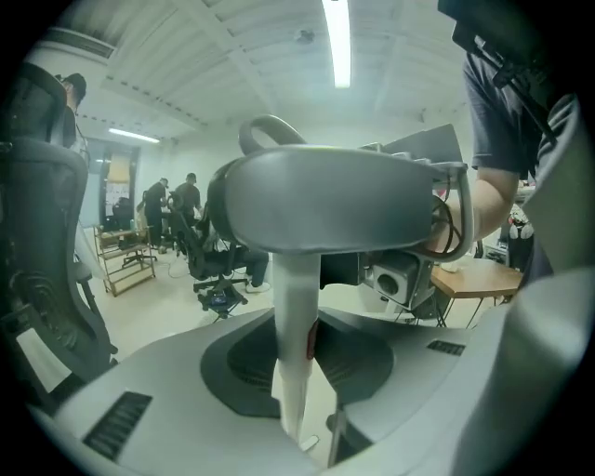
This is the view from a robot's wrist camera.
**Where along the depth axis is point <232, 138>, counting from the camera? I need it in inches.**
about 93.2 in

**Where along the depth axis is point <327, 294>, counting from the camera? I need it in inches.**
about 63.7 in

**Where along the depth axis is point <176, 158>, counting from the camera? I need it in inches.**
about 111.1 in

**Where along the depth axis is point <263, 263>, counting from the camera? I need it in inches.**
about 58.9 in

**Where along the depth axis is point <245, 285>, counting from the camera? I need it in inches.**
about 63.5 in

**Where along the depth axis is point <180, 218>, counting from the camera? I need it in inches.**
about 38.1 in

